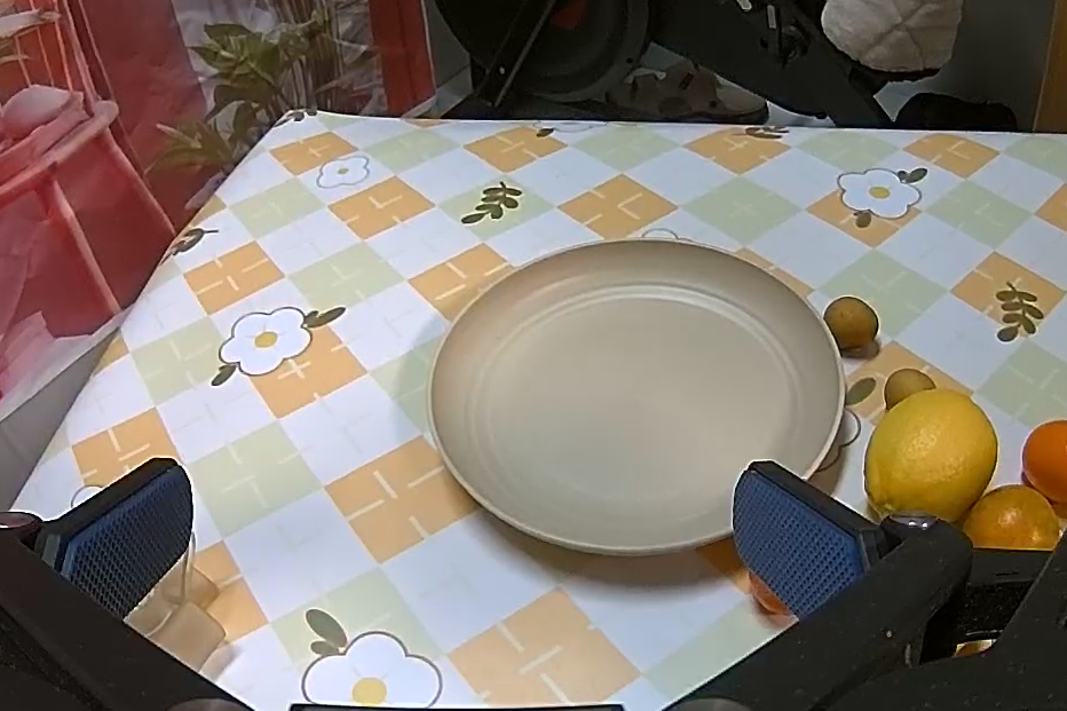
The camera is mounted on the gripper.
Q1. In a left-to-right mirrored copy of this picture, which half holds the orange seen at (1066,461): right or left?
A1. Left

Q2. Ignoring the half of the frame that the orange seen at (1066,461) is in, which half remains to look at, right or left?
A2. Left

